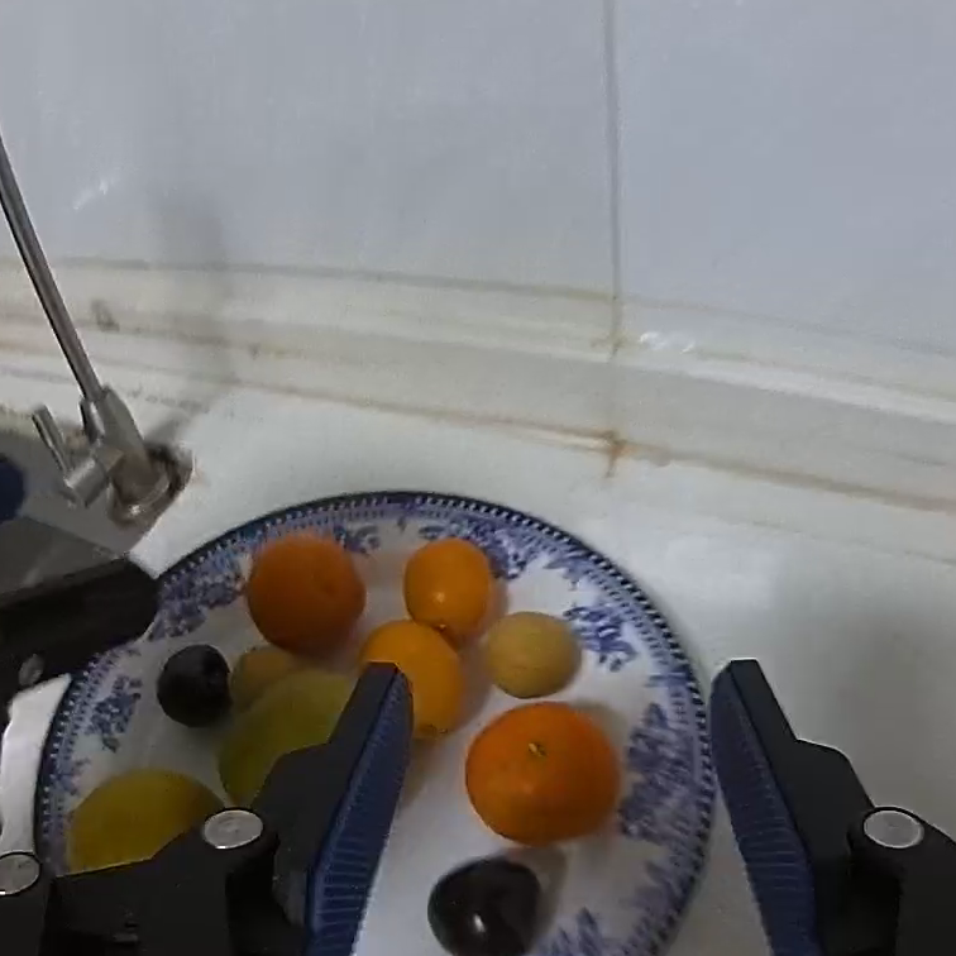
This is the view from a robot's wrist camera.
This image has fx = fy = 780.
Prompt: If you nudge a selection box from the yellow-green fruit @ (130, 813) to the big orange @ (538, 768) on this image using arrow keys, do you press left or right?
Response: right

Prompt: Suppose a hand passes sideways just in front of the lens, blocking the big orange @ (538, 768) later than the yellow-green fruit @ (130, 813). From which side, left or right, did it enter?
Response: left

